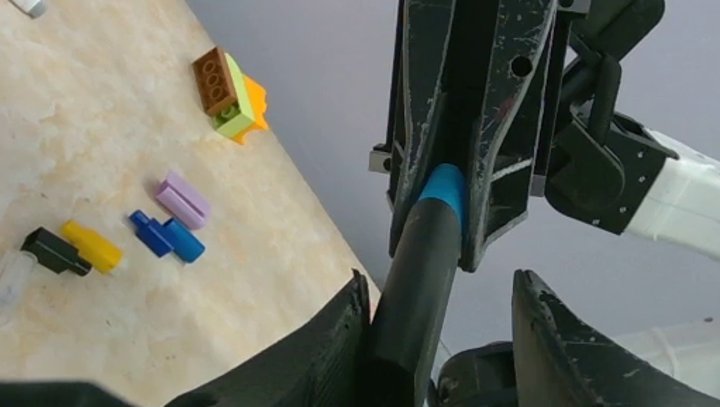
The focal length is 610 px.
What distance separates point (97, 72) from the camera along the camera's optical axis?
47.9cm

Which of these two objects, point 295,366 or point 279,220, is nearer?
point 295,366

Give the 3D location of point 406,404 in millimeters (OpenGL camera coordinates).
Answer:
(9, -39, -117)

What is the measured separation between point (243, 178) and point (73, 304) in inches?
9.81

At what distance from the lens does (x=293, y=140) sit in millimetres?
757

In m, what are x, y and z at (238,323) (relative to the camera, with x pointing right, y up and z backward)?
(-0.087, -0.088, -0.463)

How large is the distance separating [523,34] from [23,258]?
26.8 cm

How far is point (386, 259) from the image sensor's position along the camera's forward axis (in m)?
0.77

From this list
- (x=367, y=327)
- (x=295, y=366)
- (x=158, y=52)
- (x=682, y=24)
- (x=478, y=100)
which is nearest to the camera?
(x=295, y=366)

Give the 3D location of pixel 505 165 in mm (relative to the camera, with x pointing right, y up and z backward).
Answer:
(56, 15, -231)

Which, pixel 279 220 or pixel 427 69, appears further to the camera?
pixel 279 220

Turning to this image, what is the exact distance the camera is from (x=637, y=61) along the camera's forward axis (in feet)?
2.09

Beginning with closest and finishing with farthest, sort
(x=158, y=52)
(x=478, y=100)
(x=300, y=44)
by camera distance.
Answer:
(x=478, y=100)
(x=158, y=52)
(x=300, y=44)

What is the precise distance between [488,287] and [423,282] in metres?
0.65

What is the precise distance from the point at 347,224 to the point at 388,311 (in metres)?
0.64

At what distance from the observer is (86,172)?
413 millimetres

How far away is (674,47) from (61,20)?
22.77 inches

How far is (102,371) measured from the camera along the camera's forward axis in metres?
0.34

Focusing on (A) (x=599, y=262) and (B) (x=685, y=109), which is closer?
(B) (x=685, y=109)

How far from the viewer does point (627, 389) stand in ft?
0.24

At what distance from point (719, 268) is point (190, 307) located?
612mm

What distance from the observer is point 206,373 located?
406mm

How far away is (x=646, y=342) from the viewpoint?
1.393 feet
